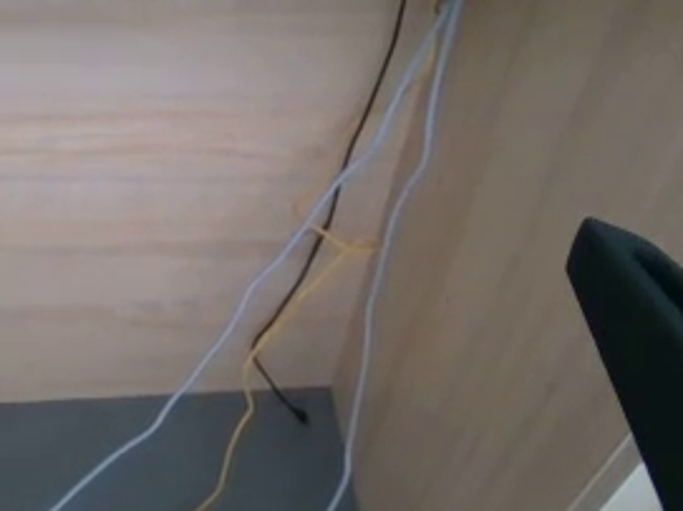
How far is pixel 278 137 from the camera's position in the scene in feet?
3.004

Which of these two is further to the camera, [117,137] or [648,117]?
[117,137]

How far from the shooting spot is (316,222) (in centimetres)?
101.6

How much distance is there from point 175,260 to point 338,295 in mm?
235

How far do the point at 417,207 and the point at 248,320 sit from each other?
1.039 ft

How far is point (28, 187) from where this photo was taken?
2.891ft

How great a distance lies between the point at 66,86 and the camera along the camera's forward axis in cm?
80.4

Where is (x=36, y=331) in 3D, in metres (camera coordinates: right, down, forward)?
(-0.408, 0.103, 1.051)

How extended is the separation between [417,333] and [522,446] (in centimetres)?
22.6

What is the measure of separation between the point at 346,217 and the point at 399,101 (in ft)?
0.567

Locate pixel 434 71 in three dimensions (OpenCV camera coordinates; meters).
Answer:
(0.091, -0.186, 0.872)

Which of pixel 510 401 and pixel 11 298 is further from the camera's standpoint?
pixel 11 298

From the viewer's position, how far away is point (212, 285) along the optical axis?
41.92 inches

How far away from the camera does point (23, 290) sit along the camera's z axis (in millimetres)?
992

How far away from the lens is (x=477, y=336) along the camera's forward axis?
82.0cm

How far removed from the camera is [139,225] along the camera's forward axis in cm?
96.0

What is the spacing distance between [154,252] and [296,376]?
34.1cm

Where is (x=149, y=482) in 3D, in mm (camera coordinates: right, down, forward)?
(-267, 319, 1112)

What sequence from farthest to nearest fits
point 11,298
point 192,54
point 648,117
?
point 11,298
point 192,54
point 648,117

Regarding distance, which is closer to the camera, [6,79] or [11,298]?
[6,79]

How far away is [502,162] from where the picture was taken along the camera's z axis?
76.3 cm

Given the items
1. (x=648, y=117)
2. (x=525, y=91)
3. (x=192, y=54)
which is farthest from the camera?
(x=192, y=54)

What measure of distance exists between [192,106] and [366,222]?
0.924 ft
